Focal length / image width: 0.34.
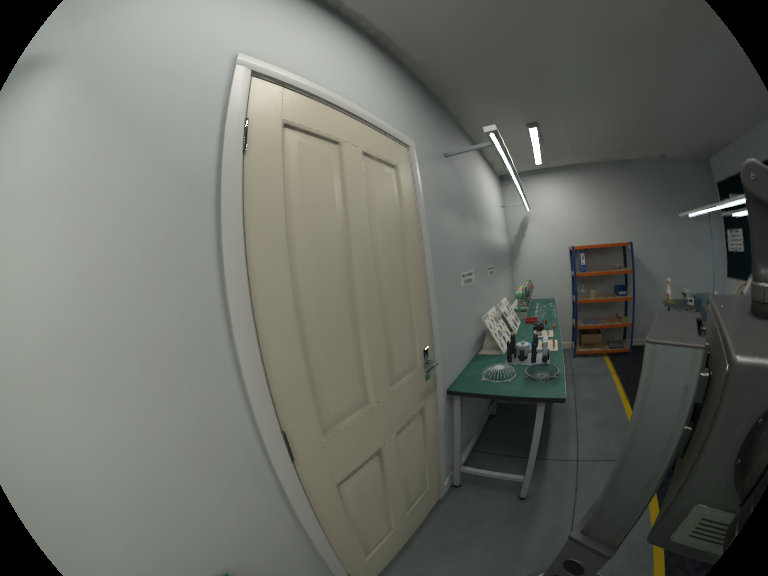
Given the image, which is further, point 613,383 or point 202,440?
point 613,383

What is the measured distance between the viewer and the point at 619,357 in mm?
2348

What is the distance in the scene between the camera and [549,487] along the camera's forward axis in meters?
1.052

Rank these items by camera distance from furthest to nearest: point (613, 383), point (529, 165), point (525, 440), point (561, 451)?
point (529, 165) > point (613, 383) > point (525, 440) > point (561, 451)

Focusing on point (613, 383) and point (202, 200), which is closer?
point (202, 200)

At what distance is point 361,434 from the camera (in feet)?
2.407

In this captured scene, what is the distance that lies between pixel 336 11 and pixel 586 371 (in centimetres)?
385.7

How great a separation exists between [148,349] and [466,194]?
1.968 m

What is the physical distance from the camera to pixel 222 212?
0.427m

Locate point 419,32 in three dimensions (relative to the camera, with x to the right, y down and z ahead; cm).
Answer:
(18.9, -136.1, 89.8)

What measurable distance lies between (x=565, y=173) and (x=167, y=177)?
13.777 ft

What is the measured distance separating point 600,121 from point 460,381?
2.751 m

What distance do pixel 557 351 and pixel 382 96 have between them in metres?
1.798

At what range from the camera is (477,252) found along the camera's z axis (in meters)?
1.880

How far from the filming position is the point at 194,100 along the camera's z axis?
348 mm

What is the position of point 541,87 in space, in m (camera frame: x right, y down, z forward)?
(1.182, -1.505, 1.282)

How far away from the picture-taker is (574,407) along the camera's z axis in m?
1.789

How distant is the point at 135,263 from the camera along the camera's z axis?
0.971 feet

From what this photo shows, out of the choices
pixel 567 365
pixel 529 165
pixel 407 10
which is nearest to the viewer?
pixel 407 10

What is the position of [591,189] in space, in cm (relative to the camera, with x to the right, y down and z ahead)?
(294.1, -139.6, 267.3)

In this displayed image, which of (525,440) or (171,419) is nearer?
(171,419)

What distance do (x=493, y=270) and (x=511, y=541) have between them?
2.182 meters

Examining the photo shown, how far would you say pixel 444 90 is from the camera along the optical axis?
1469 mm
